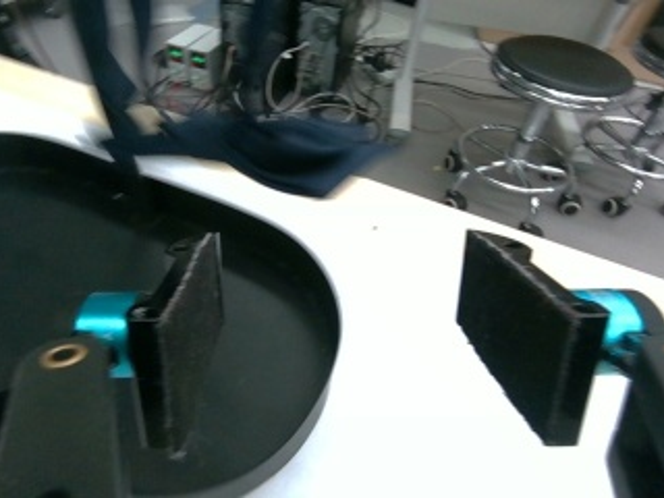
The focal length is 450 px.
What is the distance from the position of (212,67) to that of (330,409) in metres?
1.61

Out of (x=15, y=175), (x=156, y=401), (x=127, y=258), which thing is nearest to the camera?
(x=156, y=401)

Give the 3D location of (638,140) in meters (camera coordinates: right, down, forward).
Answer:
(0.910, -0.326, 1.420)

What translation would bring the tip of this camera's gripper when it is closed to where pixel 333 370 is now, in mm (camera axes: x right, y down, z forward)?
(1, 45, 79)

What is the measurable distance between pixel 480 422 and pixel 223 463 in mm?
121

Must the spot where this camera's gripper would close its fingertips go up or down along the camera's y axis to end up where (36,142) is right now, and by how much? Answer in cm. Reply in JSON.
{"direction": "up", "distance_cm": 7.6}

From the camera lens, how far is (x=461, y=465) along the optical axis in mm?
204

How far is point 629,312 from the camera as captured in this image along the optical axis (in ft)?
0.25

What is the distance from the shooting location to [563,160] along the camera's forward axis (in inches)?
53.49

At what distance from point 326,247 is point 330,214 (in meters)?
0.03

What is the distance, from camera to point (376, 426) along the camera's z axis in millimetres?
211

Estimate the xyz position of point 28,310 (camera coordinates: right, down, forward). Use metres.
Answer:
(-0.160, 0.032, 0.224)

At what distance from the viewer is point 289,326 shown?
24.0 cm

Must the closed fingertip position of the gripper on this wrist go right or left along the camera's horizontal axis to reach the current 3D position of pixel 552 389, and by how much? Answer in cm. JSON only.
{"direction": "right", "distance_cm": 3.6}

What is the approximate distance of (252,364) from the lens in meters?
0.22

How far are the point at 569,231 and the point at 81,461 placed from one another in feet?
4.80

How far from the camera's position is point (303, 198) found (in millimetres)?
316

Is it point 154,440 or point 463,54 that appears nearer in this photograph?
point 154,440

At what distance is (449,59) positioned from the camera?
208.5 cm

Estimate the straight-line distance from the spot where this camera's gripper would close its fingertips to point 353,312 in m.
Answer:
0.14

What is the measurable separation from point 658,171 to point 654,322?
5.597ft

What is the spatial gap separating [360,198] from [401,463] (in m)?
0.18

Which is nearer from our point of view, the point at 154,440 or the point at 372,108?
the point at 154,440

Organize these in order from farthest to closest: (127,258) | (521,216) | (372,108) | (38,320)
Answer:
1. (372,108)
2. (521,216)
3. (127,258)
4. (38,320)

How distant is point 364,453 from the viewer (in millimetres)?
202

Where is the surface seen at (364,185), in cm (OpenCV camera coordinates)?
(2.3, -4.7, 33.6)
